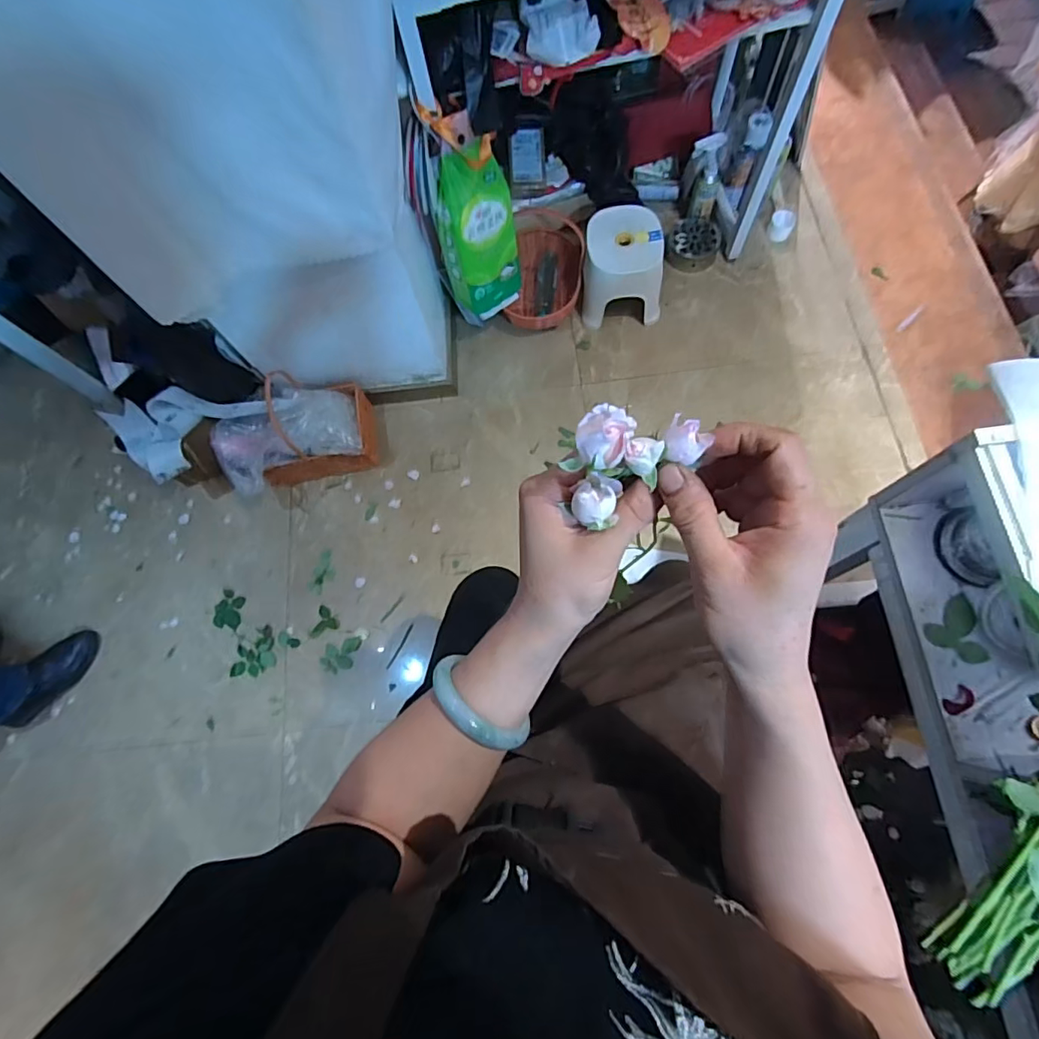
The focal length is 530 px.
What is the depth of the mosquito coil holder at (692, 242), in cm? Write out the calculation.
Endpoints: (665, 245), (720, 245)
Physical size ~ 15.3 cm
Apparent size = 720 - 665 = 55 px
Depth = focal length * physical size / apparent size = 530 * 15.3 / 55 = 147.4 cm
